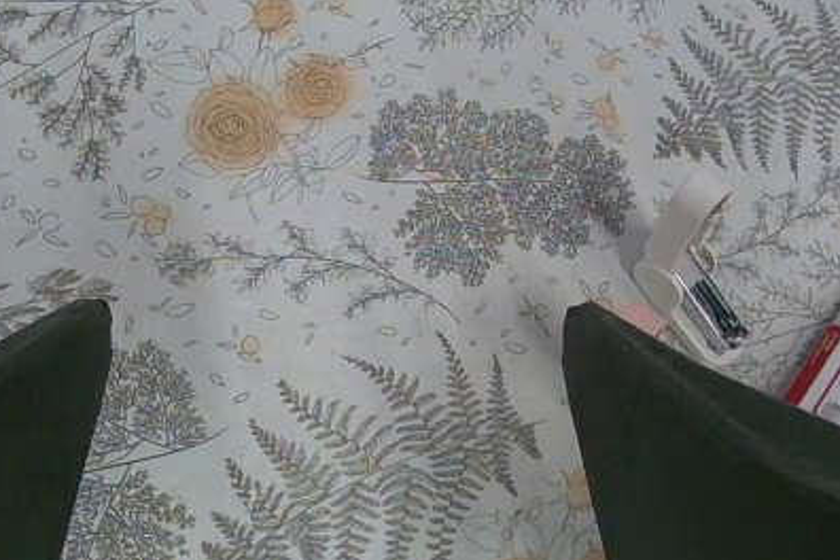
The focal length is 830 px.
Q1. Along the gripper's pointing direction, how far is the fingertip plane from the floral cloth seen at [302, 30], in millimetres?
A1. 218 mm

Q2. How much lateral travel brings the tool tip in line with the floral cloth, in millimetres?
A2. left by 18 mm

